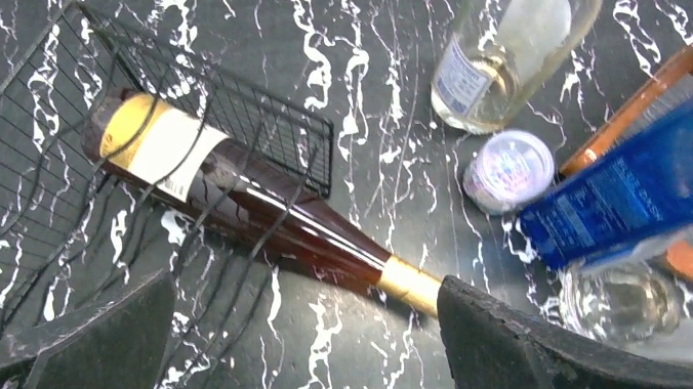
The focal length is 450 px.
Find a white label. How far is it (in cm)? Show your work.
Position in the image: (171, 150)
Endpoints: (147, 135), (199, 165)
Span in the image = √((199 - 147)² + (165 - 135)²) = 60 px
Physical span ≈ 4.7 cm
Distance = focal length · physical span / span in the image = 450 · 4.7 / 60 = 35.2 cm
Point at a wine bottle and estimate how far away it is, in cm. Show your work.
Position in the image: (140, 133)
Endpoints: (248, 243), (286, 174)
Span in the image = √((286 - 248)² + (243 - 174)²) = 79 px
Physical span ≈ 6.1 cm
Distance = focal length · physical span / span in the image = 450 · 6.1 / 79 = 34.7 cm
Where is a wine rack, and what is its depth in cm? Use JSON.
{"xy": [2, 230], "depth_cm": 39.9}
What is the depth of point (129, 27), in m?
0.459
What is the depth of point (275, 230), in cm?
33.4
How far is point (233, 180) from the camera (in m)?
0.330
